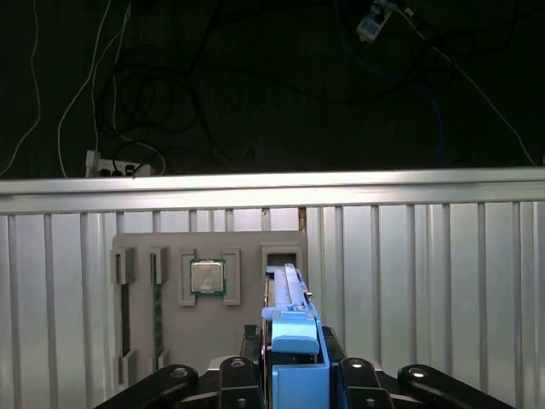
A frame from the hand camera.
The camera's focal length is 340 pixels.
Give me the width of the processor chip, please. Round it. Tell me briefly.
=> Side to side, the width of the processor chip is about 3 centimetres.
distance from camera to the power strip @ (99, 166)? Round it. Tell me briefly.
=> The power strip @ (99, 166) has a depth from the camera of 117 centimetres.
I want to know how far the processor chip @ (207, 272) is from the power strip @ (99, 166). Round it. Tell me briefly.
=> The distance separating the processor chip @ (207, 272) and the power strip @ (99, 166) is roughly 101 centimetres.
In this picture, how far from the camera is the processor chip? Round it. Tell me briefly.
=> The camera sees the processor chip at a depth of 35 centimetres.
